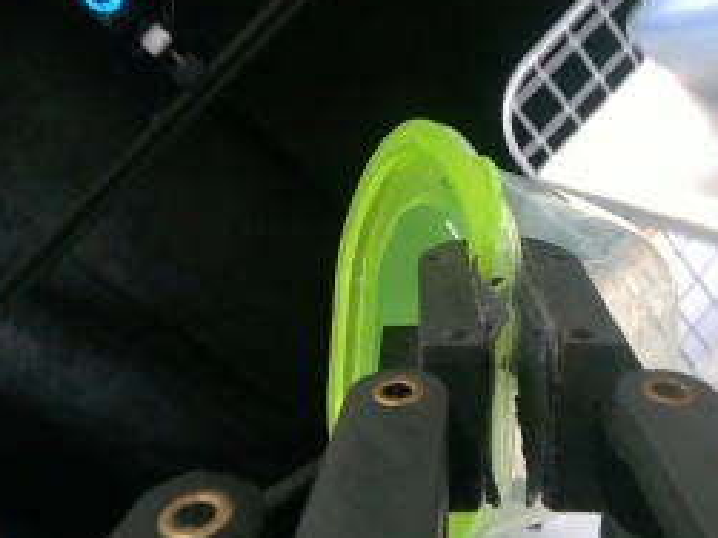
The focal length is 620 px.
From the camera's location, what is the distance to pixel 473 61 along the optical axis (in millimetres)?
1197

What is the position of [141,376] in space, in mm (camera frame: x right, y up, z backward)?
(-408, -204, -1253)

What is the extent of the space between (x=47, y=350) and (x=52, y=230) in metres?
0.224

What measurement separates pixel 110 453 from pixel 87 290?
1.107ft

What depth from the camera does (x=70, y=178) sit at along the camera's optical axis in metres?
1.154

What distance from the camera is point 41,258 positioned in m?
1.160

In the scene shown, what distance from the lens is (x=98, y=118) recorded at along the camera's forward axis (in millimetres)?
1134

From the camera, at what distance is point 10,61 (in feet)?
3.553

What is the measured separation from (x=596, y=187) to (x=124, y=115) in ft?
3.357

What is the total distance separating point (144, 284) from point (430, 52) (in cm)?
69.2

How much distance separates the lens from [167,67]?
1119mm

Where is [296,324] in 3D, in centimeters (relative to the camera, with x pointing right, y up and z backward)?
(-12.0, -11.1, -127.6)

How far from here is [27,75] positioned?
1.094 meters

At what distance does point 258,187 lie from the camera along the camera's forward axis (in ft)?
3.945

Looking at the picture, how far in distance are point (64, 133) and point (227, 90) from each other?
0.281 m

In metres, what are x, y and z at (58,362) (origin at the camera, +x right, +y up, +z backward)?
(-0.543, -0.170, -1.221)

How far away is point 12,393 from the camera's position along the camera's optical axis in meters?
1.228

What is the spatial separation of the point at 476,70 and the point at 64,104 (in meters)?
0.740
